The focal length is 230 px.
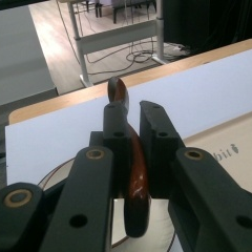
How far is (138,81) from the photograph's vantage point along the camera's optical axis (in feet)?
1.982

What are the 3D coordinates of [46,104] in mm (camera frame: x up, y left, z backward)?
(54, 200, -564)

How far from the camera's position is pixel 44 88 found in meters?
1.857

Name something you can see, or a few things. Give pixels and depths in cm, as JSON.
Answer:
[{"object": "brown spoon", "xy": [133, 173], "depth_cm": 8.8}]

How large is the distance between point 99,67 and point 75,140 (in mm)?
2033

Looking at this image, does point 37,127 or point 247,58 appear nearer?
point 37,127

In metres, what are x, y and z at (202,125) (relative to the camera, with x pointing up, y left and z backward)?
(0.001, -0.134, -0.409)

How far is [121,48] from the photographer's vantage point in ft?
8.827

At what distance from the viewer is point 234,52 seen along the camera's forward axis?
2.258 feet

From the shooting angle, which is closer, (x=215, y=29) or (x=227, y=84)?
(x=227, y=84)

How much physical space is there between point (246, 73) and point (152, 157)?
1.782 feet

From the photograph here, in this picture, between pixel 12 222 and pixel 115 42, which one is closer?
pixel 12 222

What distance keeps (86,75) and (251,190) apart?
1866 mm

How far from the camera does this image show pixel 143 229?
84 millimetres

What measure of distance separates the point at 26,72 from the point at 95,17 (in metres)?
2.514

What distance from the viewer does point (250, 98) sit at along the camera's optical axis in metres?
0.462

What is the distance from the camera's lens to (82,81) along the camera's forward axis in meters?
2.062

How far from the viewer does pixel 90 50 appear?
190.0cm
